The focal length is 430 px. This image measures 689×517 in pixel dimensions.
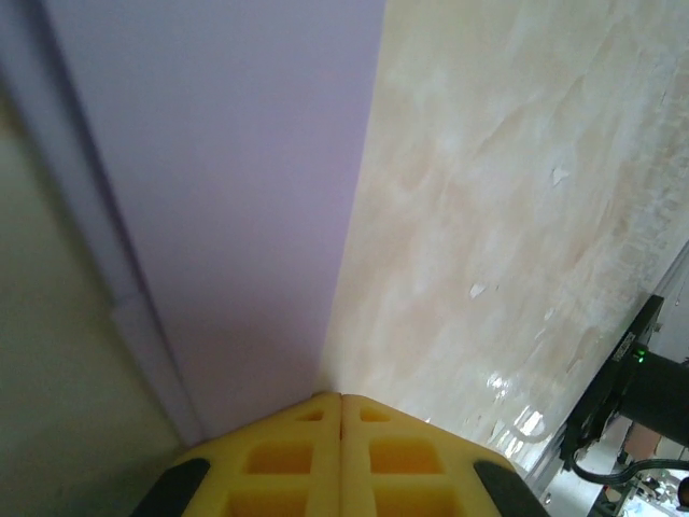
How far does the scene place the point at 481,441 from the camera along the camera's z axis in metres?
0.181

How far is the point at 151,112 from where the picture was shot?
49mm

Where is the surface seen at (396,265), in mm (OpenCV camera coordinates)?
(13, 1, 94)

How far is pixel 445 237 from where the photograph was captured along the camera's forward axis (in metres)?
0.104

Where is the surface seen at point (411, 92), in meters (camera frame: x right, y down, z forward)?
(0.014, -0.032, 0.079)

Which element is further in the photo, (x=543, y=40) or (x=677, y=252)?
(x=677, y=252)

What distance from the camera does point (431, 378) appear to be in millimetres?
125

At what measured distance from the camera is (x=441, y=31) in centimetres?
7.9

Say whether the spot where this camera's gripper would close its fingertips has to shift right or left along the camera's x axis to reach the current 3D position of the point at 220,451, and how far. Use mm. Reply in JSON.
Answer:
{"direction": "left", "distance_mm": 19}

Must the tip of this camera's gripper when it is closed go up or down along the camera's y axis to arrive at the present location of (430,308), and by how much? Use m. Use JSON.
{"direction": "up", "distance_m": 0.022}

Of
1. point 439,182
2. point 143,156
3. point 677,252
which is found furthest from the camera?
point 677,252

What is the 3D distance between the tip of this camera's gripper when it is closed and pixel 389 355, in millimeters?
19

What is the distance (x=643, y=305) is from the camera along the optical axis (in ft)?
1.296

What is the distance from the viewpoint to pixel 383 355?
103mm

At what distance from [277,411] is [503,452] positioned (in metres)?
0.174

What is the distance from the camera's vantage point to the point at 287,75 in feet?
0.197

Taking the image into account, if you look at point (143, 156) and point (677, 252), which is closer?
point (143, 156)

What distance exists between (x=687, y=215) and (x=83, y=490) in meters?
0.514

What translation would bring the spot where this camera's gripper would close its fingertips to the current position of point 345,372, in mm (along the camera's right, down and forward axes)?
(1, -10, 0)

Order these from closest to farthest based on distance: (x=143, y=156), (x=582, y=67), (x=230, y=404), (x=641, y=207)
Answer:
(x=143, y=156)
(x=230, y=404)
(x=582, y=67)
(x=641, y=207)

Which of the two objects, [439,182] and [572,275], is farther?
[572,275]

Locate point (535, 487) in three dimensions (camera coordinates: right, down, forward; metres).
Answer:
(0.142, 0.162, 0.301)

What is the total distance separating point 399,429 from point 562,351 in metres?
0.192

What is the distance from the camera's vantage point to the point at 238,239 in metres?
0.063

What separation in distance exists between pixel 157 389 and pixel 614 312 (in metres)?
0.330

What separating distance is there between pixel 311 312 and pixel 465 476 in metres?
0.037

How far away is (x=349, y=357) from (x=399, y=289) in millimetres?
19
